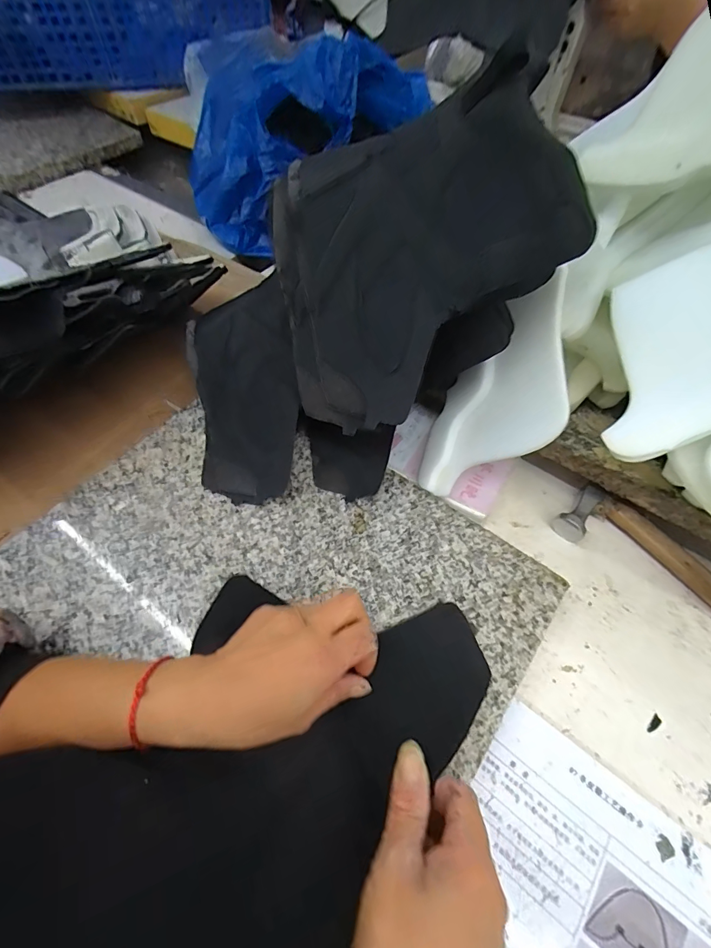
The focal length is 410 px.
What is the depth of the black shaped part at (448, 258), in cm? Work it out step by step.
Endpoints: (289, 327), (576, 163)
Physical size: about 23.6 cm
Size in the image = sqrt((576 - 289)^2 + (327 - 163)^2) = 331 px
Depth = focal length * physical size / size in the image = 410 * 23.6 / 331 = 29.2 cm
